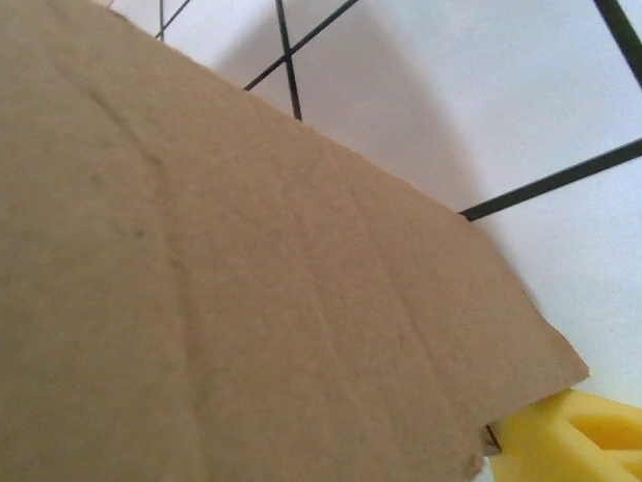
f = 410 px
**Question:** Depth comparison between the spot at pixel 629,142 and the spot at pixel 630,449: which is farther?
**Answer:** the spot at pixel 629,142

**Question:** Work out how far the spot at pixel 343,62 is from the camera's viewpoint. No need to be exact.
**Answer:** 156 mm

**Question:** Find the depth of the spot at pixel 416,111. No need to be exact.
**Answer:** 131 mm

